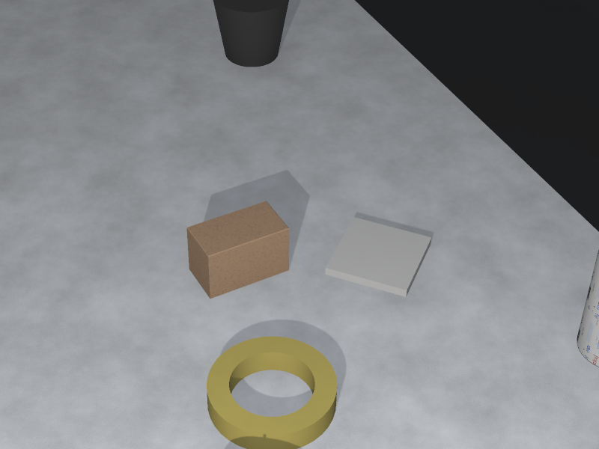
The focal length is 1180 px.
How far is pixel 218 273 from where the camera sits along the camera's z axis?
44.87 inches

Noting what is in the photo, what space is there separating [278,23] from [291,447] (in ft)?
2.000

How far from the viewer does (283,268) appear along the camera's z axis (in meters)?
1.182

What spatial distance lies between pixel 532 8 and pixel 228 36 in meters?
1.694

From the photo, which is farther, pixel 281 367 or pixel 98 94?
pixel 98 94

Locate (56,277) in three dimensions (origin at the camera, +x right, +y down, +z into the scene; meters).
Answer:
(-0.243, 0.053, 1.176)

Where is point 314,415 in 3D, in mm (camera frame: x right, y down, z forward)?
(13, 165, 1016)

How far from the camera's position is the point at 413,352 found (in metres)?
1.106

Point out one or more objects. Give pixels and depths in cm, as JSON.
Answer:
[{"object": "box", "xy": [238, 249], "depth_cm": 113.4}]

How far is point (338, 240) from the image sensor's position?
1.225 m

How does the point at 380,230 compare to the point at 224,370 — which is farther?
the point at 380,230

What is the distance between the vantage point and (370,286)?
1172 millimetres

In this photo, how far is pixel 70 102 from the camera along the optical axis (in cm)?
140.7

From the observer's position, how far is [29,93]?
141.8 cm

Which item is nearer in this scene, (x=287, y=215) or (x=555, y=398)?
(x=555, y=398)

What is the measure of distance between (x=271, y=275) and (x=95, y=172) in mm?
258

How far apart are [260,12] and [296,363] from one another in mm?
508

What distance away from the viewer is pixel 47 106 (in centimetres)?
139.9
